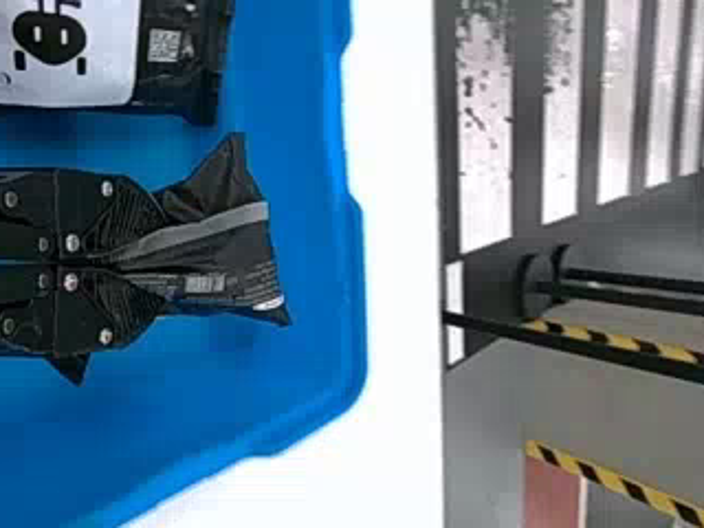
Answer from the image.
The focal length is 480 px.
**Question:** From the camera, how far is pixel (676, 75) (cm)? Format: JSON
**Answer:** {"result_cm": 373.7}

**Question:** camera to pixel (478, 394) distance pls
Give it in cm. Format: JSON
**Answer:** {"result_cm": 212.5}

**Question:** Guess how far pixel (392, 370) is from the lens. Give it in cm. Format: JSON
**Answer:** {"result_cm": 42.4}

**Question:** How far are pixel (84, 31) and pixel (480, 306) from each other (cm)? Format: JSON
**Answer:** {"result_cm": 201.9}

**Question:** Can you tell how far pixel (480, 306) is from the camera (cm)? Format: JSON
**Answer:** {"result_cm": 206.5}

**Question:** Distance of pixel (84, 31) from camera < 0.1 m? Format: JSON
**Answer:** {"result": false}

